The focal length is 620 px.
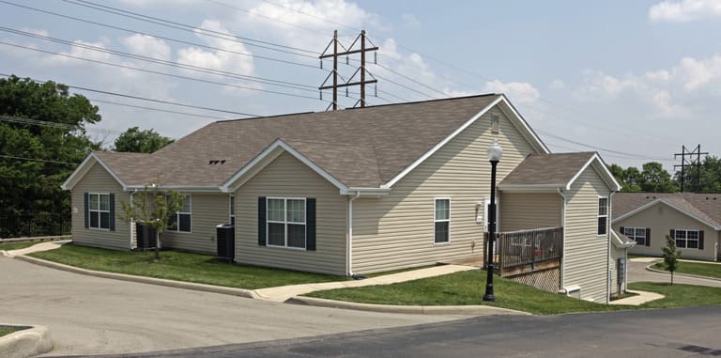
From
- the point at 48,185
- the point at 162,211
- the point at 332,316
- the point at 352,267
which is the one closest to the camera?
the point at 332,316

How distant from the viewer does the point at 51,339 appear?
947cm

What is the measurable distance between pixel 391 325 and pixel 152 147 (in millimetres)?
40288

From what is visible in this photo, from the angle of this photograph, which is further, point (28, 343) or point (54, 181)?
point (54, 181)

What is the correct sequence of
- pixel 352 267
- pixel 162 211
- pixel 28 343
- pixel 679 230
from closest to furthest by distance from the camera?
1. pixel 28 343
2. pixel 352 267
3. pixel 162 211
4. pixel 679 230

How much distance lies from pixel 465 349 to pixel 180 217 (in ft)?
58.6

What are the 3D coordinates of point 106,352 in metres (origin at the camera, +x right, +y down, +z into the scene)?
(-3.75, 2.56, 9.21)

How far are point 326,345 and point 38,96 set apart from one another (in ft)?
132

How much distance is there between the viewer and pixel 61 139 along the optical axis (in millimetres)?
40594

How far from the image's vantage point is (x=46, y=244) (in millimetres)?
28438

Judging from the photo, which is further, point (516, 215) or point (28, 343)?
point (516, 215)

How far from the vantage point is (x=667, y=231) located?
48.1m

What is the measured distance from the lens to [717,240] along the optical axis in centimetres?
4603

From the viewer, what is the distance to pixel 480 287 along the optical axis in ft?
56.3

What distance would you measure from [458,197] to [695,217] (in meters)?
32.3

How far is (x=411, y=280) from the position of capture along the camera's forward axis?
17.6 metres

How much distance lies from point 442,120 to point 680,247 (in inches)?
1311

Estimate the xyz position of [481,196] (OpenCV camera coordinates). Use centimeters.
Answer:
(449, 66, 2320)

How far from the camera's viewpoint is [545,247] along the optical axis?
22.0m

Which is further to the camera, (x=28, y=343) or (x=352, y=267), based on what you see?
(x=352, y=267)

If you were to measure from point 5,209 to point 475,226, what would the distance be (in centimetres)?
2829

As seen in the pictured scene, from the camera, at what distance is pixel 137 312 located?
12.9 m

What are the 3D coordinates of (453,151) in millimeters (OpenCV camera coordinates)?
(3297, -961, 22016)
